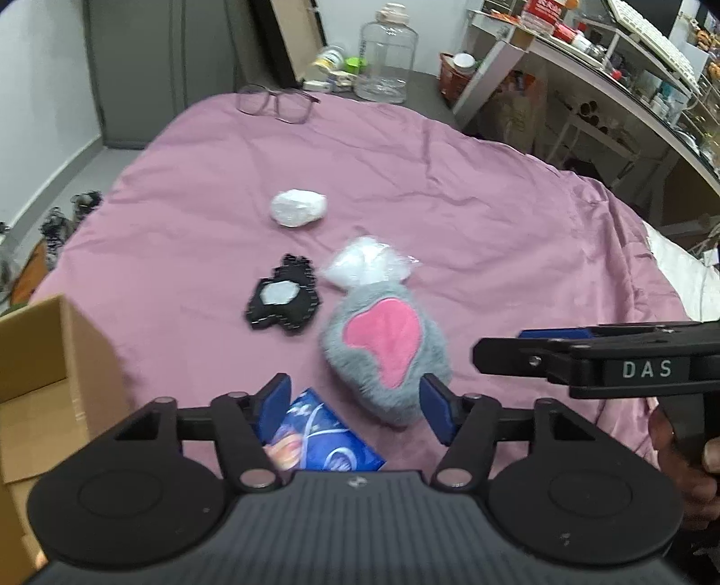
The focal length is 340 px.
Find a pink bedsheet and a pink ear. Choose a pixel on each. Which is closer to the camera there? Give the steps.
Pink bedsheet: at (518, 244), depth ~ 36.1 cm
Pink ear: at (388, 330), depth ~ 19.6 cm
Depths: 19.6 < 36.1
Closer to the camera: pink ear
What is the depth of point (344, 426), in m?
0.204
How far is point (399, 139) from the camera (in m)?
0.454
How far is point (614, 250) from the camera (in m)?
0.381
